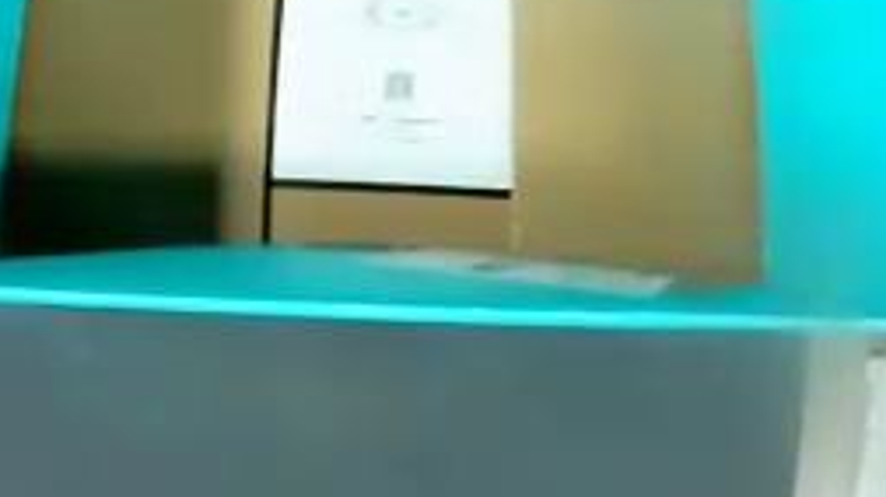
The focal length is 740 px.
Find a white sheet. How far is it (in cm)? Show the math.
Location: (397, 33)
Edges: (281, 33), (509, 33)
Apparent span = 509 - 281 = 228 px
True span ≈ 11.1 cm
Depth = focal length × true span / apparent span = 740 × 11.1 / 228 = 36.0 cm
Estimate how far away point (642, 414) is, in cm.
35.4
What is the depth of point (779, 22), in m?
0.319
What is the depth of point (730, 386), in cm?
35.4
